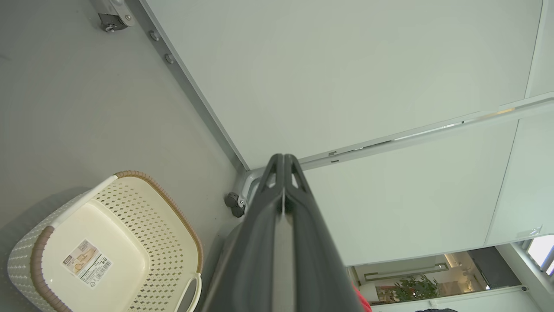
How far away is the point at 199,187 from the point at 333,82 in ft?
2.031

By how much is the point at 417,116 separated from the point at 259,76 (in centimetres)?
61.5

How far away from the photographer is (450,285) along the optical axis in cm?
357.5

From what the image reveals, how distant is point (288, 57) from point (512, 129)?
92.7 centimetres

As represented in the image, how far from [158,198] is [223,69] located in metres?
0.502

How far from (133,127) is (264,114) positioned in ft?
1.473

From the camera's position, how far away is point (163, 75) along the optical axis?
75.7 centimetres

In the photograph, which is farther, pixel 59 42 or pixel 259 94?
pixel 259 94

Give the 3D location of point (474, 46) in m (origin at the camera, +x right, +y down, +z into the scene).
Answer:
(0.621, -0.328, 0.639)

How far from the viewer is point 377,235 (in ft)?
4.134

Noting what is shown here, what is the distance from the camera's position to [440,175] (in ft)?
3.150

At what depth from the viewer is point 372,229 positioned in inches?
48.61

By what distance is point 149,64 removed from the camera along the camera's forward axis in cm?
70.3

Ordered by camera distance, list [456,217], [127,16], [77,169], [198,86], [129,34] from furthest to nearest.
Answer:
[456,217] → [198,86] → [129,34] → [127,16] → [77,169]

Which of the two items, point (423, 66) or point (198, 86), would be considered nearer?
point (423, 66)

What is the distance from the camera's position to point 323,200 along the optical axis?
3.683ft

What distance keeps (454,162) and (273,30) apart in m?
0.936

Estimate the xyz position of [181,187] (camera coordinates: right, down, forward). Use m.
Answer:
(-0.320, 0.125, 0.703)

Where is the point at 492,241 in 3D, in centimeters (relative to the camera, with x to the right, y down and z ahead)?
(127.8, 54.6, 119.8)

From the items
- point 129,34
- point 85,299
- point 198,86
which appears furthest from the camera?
point 198,86

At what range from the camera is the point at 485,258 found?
10.928ft

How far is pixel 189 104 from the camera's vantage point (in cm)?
85.6

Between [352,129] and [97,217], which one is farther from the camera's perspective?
[352,129]
